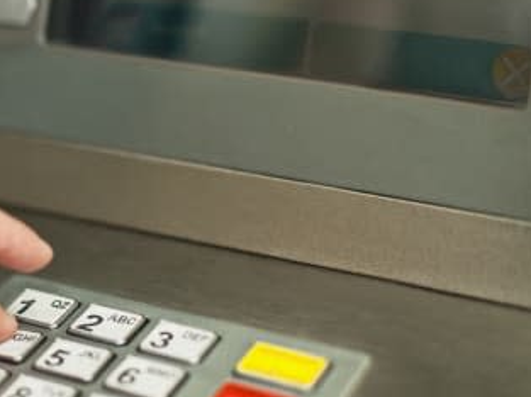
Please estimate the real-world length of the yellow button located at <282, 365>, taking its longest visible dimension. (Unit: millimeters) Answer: 25 millimeters or so.
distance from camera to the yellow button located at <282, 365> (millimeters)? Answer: About 551 millimeters.
